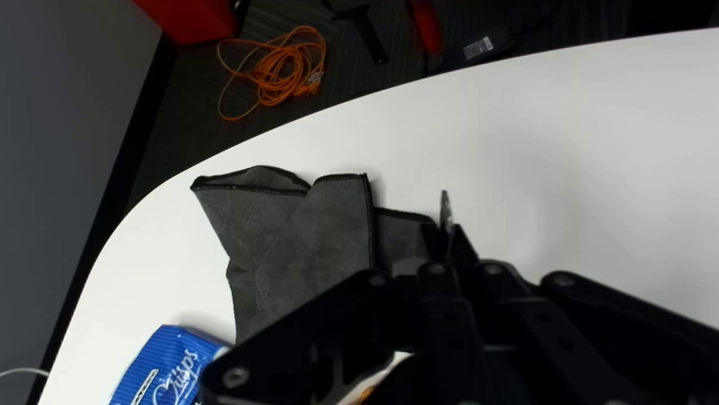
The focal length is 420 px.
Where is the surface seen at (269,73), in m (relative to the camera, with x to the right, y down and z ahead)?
(-0.334, -0.480, 1.578)

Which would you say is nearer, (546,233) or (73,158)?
(546,233)

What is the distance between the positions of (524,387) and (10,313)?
1.632m

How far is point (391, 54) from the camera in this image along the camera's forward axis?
1400 millimetres

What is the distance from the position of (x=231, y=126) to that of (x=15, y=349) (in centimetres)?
96.5

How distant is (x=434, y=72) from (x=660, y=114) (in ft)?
3.584

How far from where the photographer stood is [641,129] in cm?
30.0

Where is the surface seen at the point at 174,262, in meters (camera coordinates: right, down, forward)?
(-0.186, 0.061, 0.427)

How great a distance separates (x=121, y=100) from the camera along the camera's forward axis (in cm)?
161.4

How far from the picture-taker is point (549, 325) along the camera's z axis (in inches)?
3.72

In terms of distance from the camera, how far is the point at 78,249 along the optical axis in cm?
146.7

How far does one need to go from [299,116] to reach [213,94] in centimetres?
44.8

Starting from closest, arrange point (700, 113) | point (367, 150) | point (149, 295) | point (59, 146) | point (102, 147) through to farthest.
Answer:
1. point (700, 113)
2. point (367, 150)
3. point (149, 295)
4. point (59, 146)
5. point (102, 147)

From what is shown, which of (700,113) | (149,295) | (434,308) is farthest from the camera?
(149,295)

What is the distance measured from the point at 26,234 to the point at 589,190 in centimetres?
156.8

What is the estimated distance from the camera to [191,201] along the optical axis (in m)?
0.449

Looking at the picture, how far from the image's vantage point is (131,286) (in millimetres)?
438

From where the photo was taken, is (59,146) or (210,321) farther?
(59,146)

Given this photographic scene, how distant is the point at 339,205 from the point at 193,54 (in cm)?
175.7

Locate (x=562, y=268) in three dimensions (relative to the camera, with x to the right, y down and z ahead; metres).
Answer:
(0.139, 0.045, 0.289)

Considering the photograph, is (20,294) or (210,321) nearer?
(210,321)

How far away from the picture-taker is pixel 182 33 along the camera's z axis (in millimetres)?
1778

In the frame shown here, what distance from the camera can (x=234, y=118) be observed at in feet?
5.173
